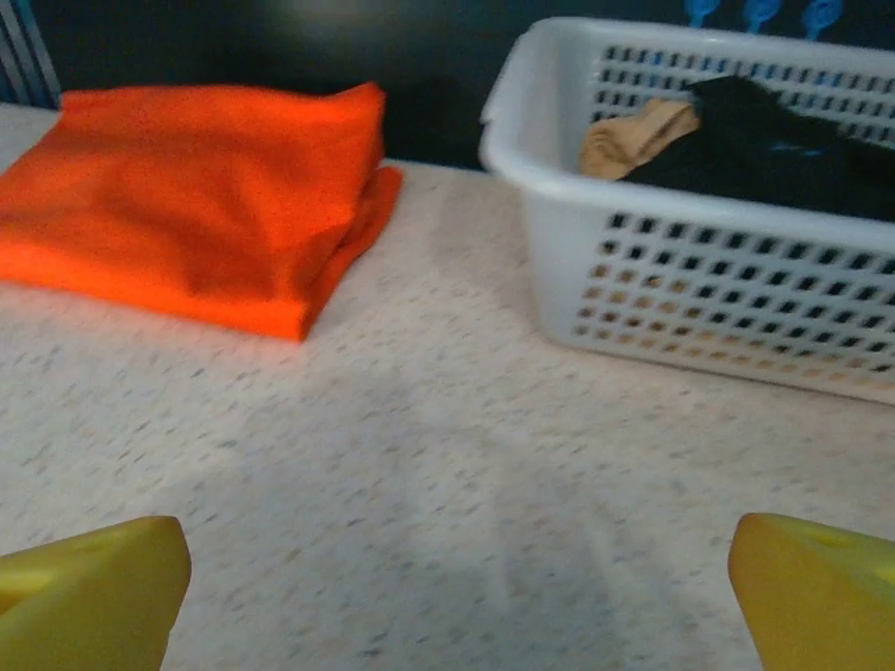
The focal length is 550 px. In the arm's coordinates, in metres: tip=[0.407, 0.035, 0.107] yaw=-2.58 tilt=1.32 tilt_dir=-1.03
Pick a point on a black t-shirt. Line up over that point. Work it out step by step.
Black t-shirt: at (785, 141)
Spot straight below the gripper: below the image
Error right in the image: about 0.179 m
Error up in the image: about 0.243 m
Image right, in the arm's axes = (cos(yaw), sin(yaw)) = (cos(-2.58), sin(-2.58)) = (-0.846, -0.533)
Image up, in the arm's axes = (-sin(yaw), cos(yaw)) = (0.533, -0.846)
Move = error right * image right + error up * image up = 0.179 * (-0.846, -0.533) + 0.243 * (0.533, -0.846) = (-0.022, -0.301) m
New position = tip + move = (0.407, 0.035) + (-0.022, -0.301) = (0.385, -0.266) m
Length of the move = sqrt((-0.022)^2 + (-0.301)^2) = 0.302 m
Lined up to begin with (within 0.02 m)? 0.302 >= 0.02, so no
